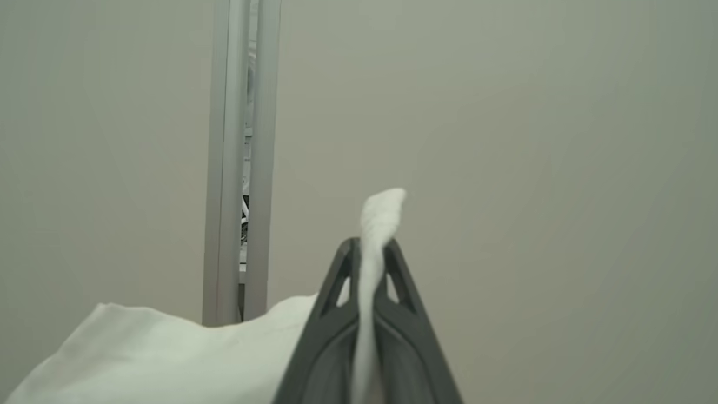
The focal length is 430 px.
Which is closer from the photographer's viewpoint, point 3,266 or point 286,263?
point 286,263

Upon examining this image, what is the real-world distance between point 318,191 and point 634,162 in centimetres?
31.5

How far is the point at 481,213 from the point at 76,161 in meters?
0.483

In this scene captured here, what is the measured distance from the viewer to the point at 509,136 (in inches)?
17.07

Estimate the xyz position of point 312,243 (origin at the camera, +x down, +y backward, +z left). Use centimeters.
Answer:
(4.7, -47.9, 5.3)

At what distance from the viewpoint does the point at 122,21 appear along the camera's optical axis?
0.507 m

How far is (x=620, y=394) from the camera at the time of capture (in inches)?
15.18

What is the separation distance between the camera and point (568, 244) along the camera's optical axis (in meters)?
0.410

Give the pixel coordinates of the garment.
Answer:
(153, 394)

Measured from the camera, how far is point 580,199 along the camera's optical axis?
1.342 ft

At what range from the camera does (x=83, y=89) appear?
0.519 metres

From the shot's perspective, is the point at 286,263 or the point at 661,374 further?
the point at 286,263

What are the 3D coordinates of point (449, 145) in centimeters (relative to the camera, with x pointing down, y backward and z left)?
(-5.9, -45.1, -9.4)

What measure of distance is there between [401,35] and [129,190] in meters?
0.361

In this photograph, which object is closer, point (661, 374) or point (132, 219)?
point (661, 374)

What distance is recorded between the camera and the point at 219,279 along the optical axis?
49.3cm

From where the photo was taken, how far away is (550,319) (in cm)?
41.0

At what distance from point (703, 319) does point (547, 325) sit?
0.131 meters
